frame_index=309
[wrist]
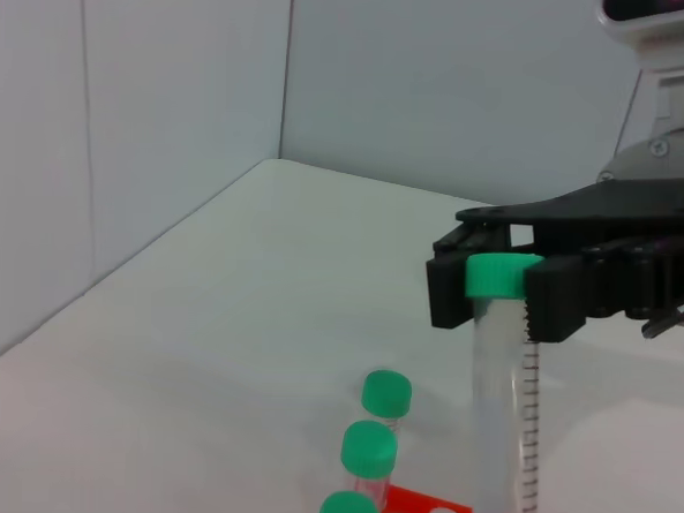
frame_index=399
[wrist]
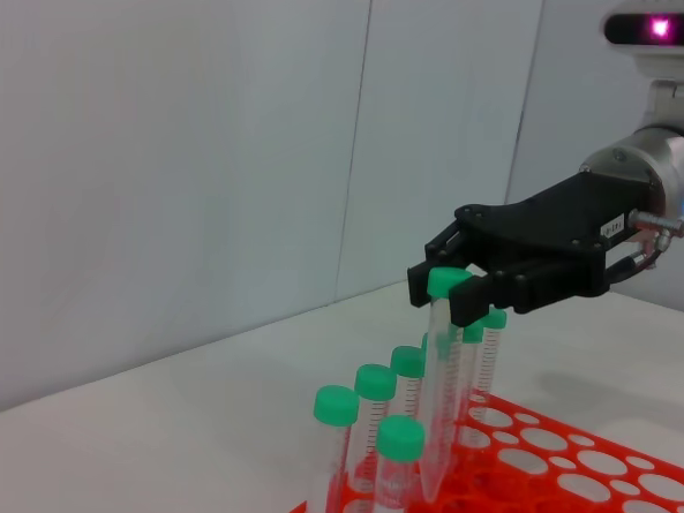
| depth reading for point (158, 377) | 22.5 inches |
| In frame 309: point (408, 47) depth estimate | 30.5 inches |
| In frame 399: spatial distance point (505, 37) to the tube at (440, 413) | 26.7 inches |
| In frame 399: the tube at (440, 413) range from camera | 14.3 inches |
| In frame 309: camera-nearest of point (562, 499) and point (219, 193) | point (562, 499) |
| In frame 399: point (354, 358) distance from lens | 25.6 inches |
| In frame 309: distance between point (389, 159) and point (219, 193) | 8.4 inches |
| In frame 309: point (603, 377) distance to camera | 21.0 inches |
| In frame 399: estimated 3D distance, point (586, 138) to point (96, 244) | 27.1 inches |
